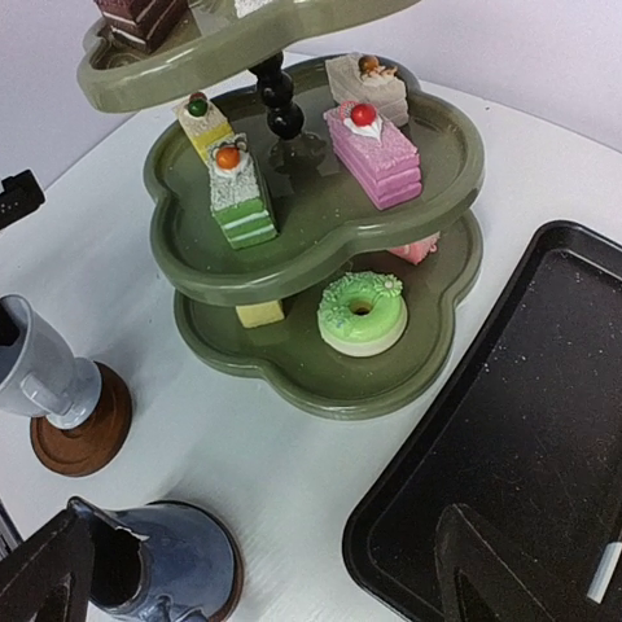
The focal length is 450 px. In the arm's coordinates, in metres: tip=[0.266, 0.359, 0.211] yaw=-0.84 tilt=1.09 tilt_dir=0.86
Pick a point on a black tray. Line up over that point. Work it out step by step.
Black tray: at (522, 441)
Where the gripper would land: (341, 564)
Gap right in the picture ≈ 0.137 m
Gap up in the picture ≈ 0.066 m
Picture right, in the arm's axes = (cos(yaw), sin(yaw)) = (cos(-0.84), sin(-0.84)) = (0.667, -0.745)
Picture up, in the arm's axes = (-sin(yaw), cos(yaw)) = (0.745, 0.667)
Move = gap right × picture right + gap up × picture up = 0.137 × (0.667, -0.745) + 0.066 × (0.745, 0.667) = (0.141, -0.058) m
New position = tip + move = (0.266, 0.359) + (0.141, -0.058) = (0.407, 0.301) m
Length of the move = √(0.141² + (-0.058)²) = 0.152 m
Lined up before the move (within 0.02 m)? 0.152 ≥ 0.02, so no
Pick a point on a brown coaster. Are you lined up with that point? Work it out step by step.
Brown coaster: at (78, 452)
Where the gripper would land: (341, 564)
Gap right in the picture ≈ -0.217 m
Gap up in the picture ≈ 0.091 m
Picture right, in the arm's axes = (cos(yaw), sin(yaw)) = (cos(-0.84), sin(-0.84)) = (0.667, -0.745)
Picture up, in the arm's axes = (-sin(yaw), cos(yaw)) = (0.745, 0.667)
Move = gap right × picture right + gap up × picture up = -0.217 × (0.667, -0.745) + 0.091 × (0.745, 0.667) = (-0.077, 0.222) m
New position = tip + move = (0.266, 0.359) + (-0.077, 0.222) = (0.189, 0.581) m
Length of the move = √((-0.077)² + 0.222²) = 0.235 m
Lined up (within 0.02 m)? 0.235 ≥ 0.02, so no
